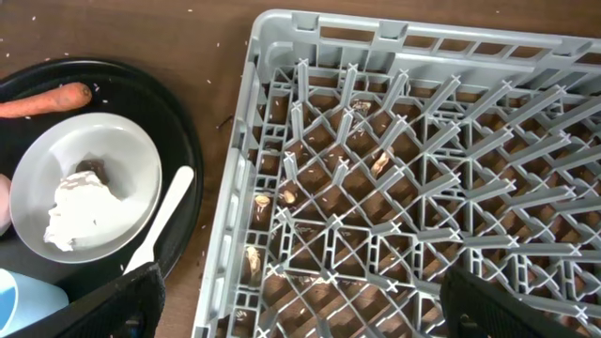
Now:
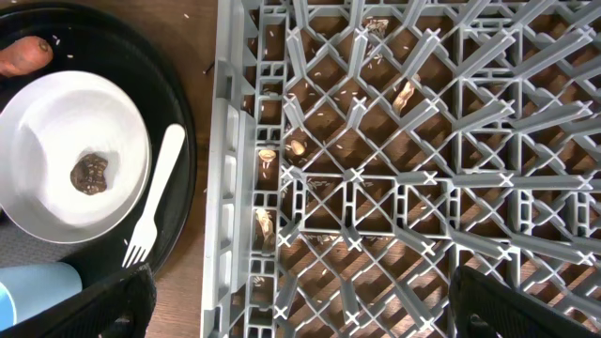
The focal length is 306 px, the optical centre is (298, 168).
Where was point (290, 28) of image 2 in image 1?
[293, 101]
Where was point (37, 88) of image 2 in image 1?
[72, 123]
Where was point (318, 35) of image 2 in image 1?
[315, 108]
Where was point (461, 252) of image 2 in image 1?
[423, 300]
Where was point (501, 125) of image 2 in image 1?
[457, 194]
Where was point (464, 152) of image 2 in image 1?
[427, 213]
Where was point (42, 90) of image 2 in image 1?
[76, 125]
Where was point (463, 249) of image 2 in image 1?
[425, 297]
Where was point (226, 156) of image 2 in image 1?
[232, 195]
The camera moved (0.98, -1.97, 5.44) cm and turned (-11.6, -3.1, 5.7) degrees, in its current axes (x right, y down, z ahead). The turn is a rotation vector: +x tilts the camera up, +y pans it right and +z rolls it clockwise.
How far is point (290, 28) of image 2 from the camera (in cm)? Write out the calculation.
In image 1: (293, 101)
Lens distortion: small
Corrected for the turn = (293, 101) rotated by (11.6, 3.1, -5.7) degrees = (299, 32)
Shift in x = 299 − 290 = 9 px, too small to triangulate
Depth ≈ 32.8 cm
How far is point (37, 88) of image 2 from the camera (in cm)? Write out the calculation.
In image 1: (72, 123)
Lens distortion: small
Corrected for the turn = (72, 123) rotated by (11.6, 3.1, -5.7) degrees = (81, 83)
Shift in x = 81 − 37 = 44 px
Pixels from centre = 81 − 298 = -217 px
Depth = (focal length × move right − pixels from centre × move ahead) / shift = (306 × 0.98 − (-217) × 5.44) / 44 = (299.88 − (-1180.48)) / 44 = 1480.36 / 44 = 33.6 cm
